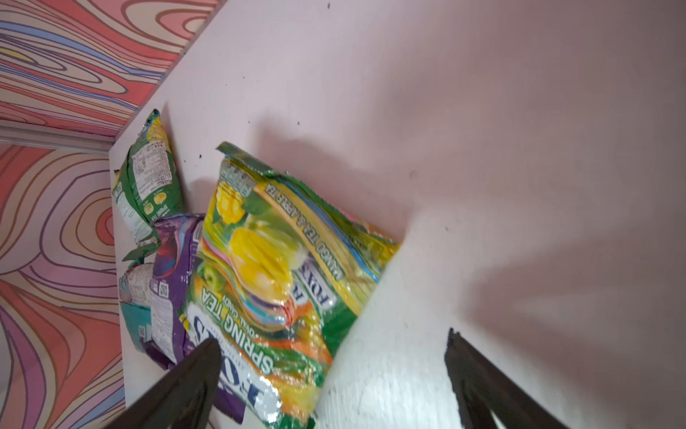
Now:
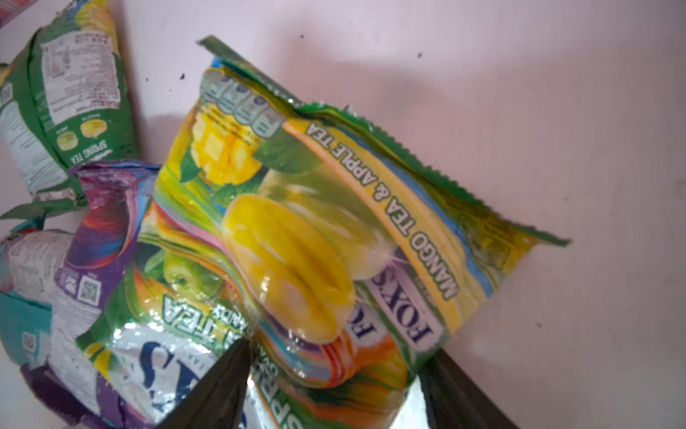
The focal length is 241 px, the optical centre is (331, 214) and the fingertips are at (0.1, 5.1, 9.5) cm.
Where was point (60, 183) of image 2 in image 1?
[149, 234]
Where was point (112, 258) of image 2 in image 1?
[171, 270]
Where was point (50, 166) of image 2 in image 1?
[143, 225]
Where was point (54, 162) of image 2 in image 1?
[144, 222]
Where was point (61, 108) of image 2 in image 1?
[144, 190]
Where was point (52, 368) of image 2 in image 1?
[154, 339]
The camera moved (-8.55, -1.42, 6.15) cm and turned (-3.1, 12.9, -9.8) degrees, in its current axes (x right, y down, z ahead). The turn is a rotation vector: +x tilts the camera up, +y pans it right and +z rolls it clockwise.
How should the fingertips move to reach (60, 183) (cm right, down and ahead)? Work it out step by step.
Match in image 1: (149, 234)
Lens distortion: small, but non-square pixels can throw off triangulation
Estimated depth ≈ 19.0 cm
Right of the camera = (x − centre x) × depth ÷ focal length = (60 − 331) × 19.0 ÷ 241 = -21.4 cm
Down from the camera = (y − centre y) × depth ÷ focal length = (183 − 214) × 19.0 ÷ 241 = -2.4 cm
Offset = (right, down, depth) − fingertips = (-21.4, -2.4, 19.0) − (0.1, 5.1, 9.5) = (-21.5, -7.5, 9.5) cm
Between the fingers? no
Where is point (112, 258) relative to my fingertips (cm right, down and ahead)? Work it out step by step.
Match in image 1: (171, 270)
Lens distortion: small
Without the rotation = (171, 270) rotated by (3.1, -12.9, 9.8) degrees = (71, 228)
Disparity in x = 71 − 112 = -41 px
Pixels from centre = 71 − 331 = -260 px
Depth = (focal length × move right − pixels from centre × move ahead) ÷ disparity = (241 × (-8.55) − (-260) × 6.15) ÷ (-41) = (-2060.55 − (-1599)) ÷ (-41) = -461.55 ÷ (-41) = 11.3 cm
Right of the camera = (x − centre x) × depth ÷ focal length = (112 − 331) × 11.3 ÷ 241 = -10.3 cm
Down from the camera = (y − centre y) × depth ÷ focal length = (258 − 214) × 11.3 ÷ 241 = 2.1 cm
Offset = (right, down, depth) − fingertips = (-10.3, 2.1, 11.3) − (0.1, 5.1, 9.5) = (-10.4, -3.0, 1.8) cm
Between the fingers? no
